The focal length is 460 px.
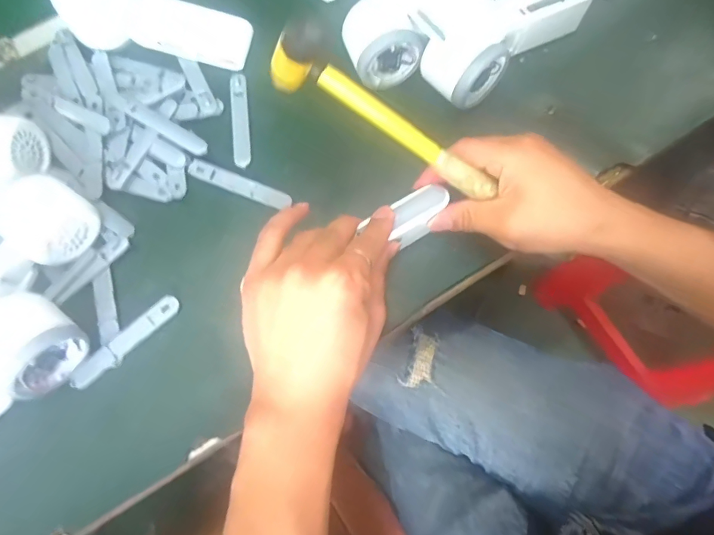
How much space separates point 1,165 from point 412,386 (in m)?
0.384

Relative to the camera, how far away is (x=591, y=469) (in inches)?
15.74

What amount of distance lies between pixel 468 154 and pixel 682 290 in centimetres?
17.6

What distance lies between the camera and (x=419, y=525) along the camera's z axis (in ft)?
1.456

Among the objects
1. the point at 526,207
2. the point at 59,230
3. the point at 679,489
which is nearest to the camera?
the point at 526,207

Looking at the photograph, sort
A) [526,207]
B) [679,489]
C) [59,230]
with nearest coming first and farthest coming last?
[526,207] → [59,230] → [679,489]

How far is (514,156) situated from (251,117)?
234 mm

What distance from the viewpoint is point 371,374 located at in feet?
1.452

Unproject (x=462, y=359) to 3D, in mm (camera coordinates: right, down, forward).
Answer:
(101, 88, 437)

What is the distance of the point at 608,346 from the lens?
3.030 feet

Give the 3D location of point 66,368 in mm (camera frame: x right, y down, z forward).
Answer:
(-217, 75, 341)

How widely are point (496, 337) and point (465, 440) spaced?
10.6 cm

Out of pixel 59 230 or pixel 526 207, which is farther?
pixel 59 230

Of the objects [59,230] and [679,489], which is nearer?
[59,230]

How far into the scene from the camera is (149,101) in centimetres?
39.5

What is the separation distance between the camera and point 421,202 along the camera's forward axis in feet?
1.120

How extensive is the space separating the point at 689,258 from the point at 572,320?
2.574ft

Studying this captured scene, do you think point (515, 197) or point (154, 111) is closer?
point (515, 197)

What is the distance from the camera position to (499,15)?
38.6 centimetres

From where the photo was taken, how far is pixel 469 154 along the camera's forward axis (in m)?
0.324

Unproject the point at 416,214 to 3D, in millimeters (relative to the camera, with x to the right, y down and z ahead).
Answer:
(44, -39, 338)

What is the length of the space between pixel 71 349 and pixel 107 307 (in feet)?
0.126

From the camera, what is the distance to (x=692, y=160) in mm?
551
